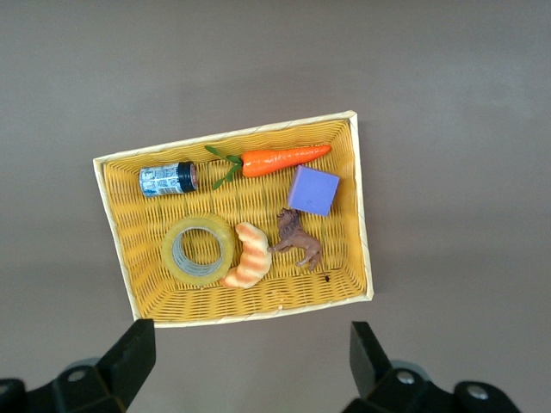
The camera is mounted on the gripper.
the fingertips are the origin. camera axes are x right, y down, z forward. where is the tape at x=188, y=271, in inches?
(-5.2, 1.7, 14.6)

